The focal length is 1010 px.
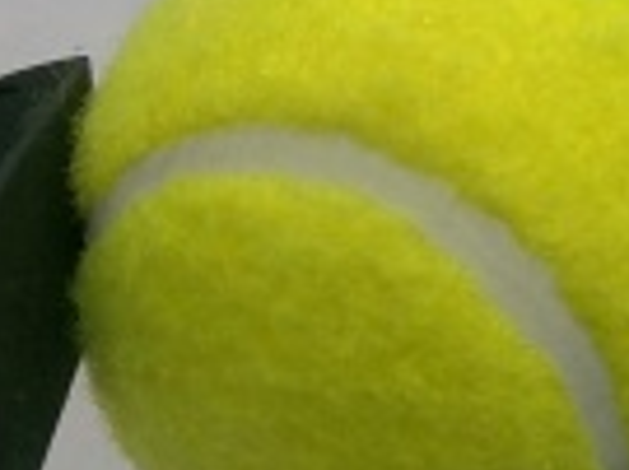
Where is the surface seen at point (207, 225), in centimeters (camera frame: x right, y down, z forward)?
(-0.8, -0.1, 7.8)

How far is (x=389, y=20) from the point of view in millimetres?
73

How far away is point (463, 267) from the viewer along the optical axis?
71 millimetres

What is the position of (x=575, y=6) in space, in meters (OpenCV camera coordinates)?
(0.020, -0.017, 0.075)

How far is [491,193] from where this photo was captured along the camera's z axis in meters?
0.07

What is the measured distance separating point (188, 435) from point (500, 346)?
30 mm

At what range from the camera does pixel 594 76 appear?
7.3 centimetres

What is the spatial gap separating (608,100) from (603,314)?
0.02m

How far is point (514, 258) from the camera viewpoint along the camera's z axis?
0.233 feet

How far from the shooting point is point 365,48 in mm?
73

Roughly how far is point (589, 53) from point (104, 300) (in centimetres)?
4.7

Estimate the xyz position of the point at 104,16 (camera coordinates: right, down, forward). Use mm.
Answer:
(-61, -64, 297)

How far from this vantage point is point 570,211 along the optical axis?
71 millimetres

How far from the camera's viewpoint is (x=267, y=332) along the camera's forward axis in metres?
0.08

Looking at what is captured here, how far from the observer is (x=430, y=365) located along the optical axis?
0.07 metres

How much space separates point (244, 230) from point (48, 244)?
2.5 centimetres
